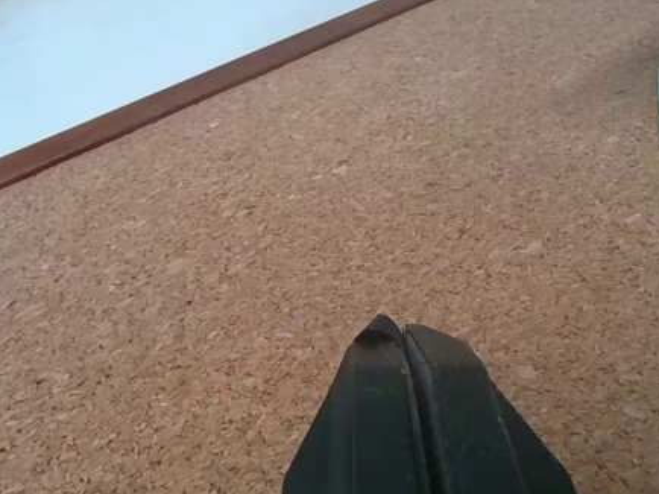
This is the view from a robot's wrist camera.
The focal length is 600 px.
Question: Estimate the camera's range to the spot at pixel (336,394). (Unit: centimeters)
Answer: Around 7.8 cm.

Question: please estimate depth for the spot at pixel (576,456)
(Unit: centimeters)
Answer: Around 9.4 cm.

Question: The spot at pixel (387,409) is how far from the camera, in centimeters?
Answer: Around 7.0 cm.

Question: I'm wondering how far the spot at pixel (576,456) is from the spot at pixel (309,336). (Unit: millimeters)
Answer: Around 57 mm.

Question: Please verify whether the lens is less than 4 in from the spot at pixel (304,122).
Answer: No.

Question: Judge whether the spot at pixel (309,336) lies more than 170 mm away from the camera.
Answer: No.

